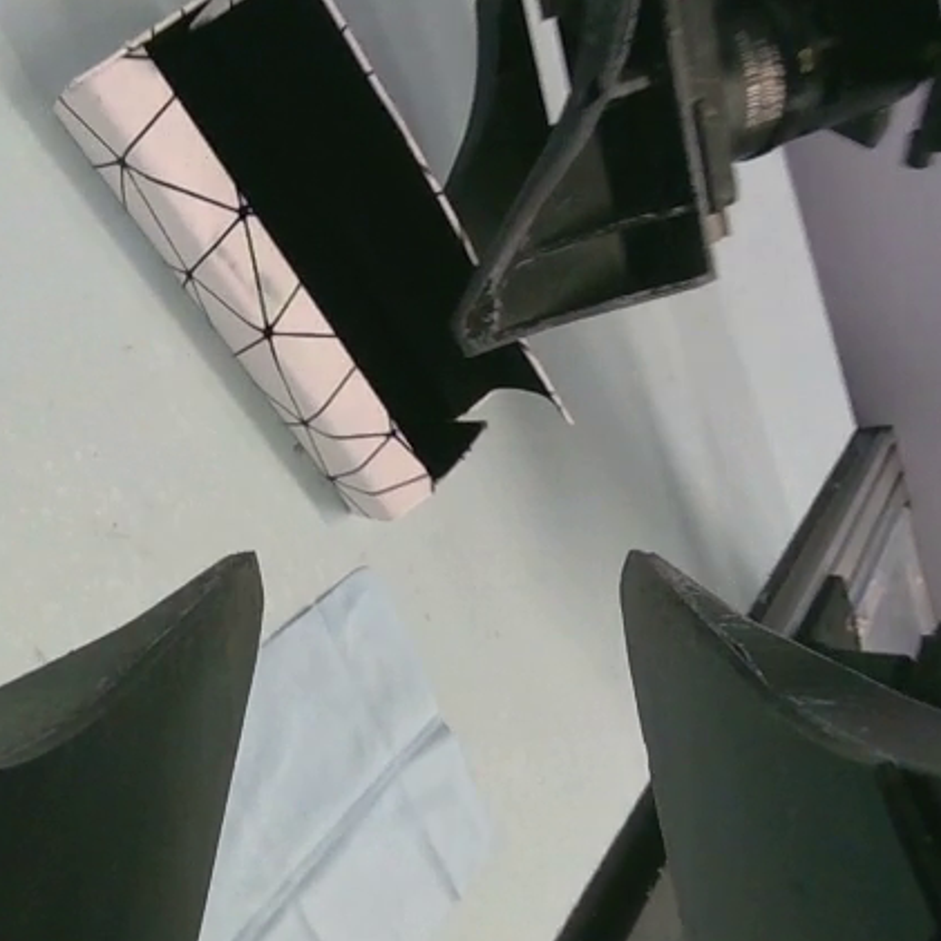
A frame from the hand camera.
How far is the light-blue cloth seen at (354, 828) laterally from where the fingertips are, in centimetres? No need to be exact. 3 left
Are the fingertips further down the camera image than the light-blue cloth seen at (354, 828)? no
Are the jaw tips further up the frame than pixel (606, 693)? yes
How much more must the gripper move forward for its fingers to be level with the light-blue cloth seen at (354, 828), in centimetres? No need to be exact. 1
